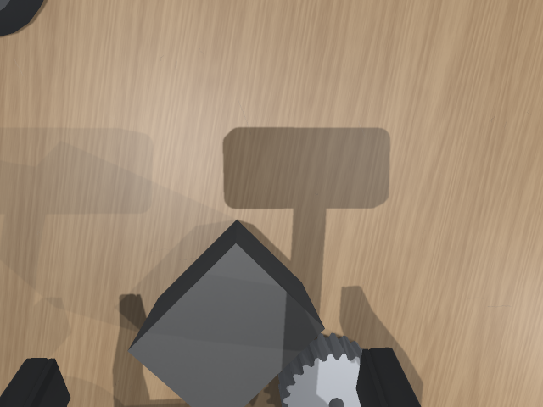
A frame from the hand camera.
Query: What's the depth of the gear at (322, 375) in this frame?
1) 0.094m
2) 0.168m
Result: 2)
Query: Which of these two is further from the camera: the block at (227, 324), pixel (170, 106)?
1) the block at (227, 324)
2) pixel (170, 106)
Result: 2)
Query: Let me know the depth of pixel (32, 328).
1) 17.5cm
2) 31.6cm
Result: 1)
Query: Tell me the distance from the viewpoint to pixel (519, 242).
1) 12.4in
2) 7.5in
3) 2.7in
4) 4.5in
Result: 2)
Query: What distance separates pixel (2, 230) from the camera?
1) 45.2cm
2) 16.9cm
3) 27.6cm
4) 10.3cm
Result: 2)
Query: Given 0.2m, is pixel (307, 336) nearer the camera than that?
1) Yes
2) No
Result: 1)
